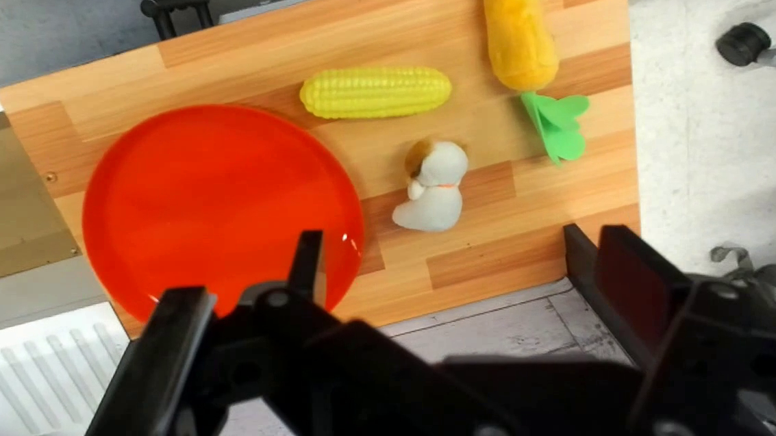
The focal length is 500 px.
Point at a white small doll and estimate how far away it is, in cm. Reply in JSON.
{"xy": [436, 206], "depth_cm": 32.8}
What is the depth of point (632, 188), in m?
0.36
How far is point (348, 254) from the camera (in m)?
0.37
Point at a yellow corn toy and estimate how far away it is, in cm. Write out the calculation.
Pixel: (376, 93)
Endpoints: (298, 95), (452, 89)
Apparent size = √((452 − 298)² + (95 − 89)²) = 154 px
Actual size ≈ 9.4 cm
Depth = focal length × actual size ÷ apparent size = 500 × 9.4 ÷ 154 = 30.5 cm
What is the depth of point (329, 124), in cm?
33.4
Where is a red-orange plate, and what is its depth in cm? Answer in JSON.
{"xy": [220, 203], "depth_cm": 34.9}
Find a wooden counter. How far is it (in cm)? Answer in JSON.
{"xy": [487, 254], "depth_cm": 37.9}
